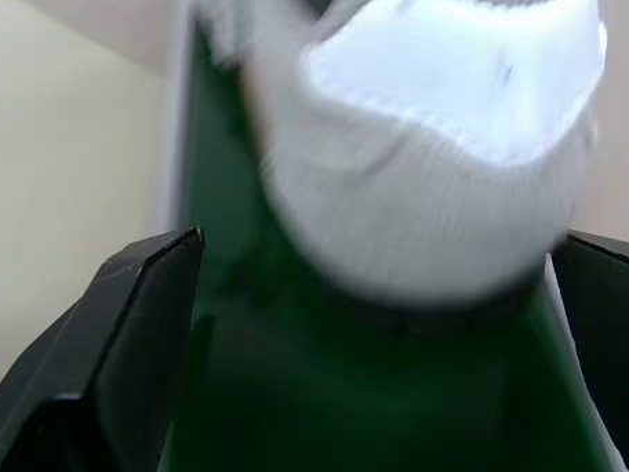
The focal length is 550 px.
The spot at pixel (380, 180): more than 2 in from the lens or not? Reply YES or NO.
YES.
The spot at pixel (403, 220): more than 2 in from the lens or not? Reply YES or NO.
YES.
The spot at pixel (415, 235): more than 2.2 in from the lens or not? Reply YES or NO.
YES.
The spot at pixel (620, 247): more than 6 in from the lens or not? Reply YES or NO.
NO.
